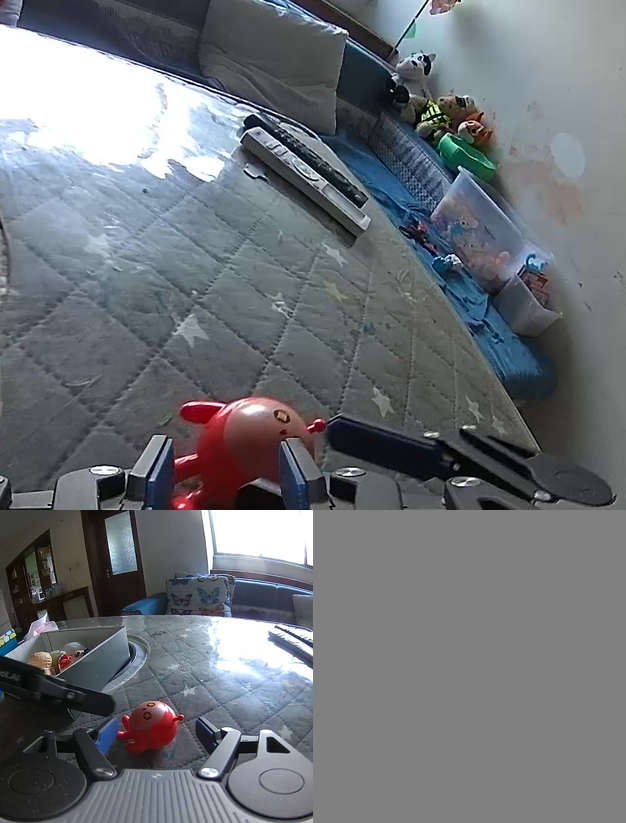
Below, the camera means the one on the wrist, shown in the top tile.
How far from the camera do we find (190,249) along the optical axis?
1.127ft

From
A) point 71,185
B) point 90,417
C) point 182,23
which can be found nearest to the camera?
point 90,417

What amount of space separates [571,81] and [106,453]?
7.545 feet

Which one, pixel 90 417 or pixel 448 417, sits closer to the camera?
pixel 90 417

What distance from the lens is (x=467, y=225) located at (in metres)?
1.879

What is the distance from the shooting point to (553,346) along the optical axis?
6.158 feet

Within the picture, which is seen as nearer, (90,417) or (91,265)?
(90,417)

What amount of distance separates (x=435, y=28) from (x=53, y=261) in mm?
2656

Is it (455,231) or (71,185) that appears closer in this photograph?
(71,185)

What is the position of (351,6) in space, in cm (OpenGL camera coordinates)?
(25.8, 142.9, -282.6)

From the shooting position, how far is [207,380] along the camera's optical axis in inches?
10.44

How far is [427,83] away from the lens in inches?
98.26

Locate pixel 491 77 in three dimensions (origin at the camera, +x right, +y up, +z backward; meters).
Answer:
(0.834, 0.820, -2.254)

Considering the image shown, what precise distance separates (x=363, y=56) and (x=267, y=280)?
2.114 m

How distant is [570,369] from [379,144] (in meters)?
1.249

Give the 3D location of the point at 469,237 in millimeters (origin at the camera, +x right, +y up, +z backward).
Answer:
(569, 72, -1866)

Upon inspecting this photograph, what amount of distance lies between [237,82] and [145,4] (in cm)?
43.9

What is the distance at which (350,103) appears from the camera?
2.296 meters

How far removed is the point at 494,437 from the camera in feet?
0.774

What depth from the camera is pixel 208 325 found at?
29.7 centimetres

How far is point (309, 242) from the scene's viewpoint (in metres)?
0.471

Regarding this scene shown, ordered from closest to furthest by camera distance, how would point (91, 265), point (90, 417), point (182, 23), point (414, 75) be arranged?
point (90, 417), point (91, 265), point (182, 23), point (414, 75)

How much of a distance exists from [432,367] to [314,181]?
223mm
